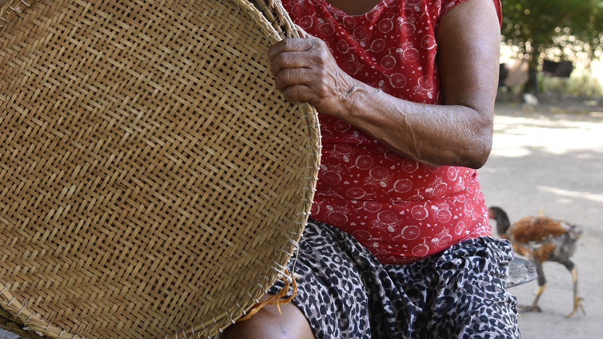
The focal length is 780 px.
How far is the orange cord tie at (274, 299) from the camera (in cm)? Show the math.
Edges: (289, 271), (238, 321)
True size: about 13.3 cm
Apparent size = sqrt((289 - 238)^2 + (321 - 271)^2) = 71 px
Depth = focal length * true size / apparent size = 780 * 13.3 / 71 = 146.1 cm
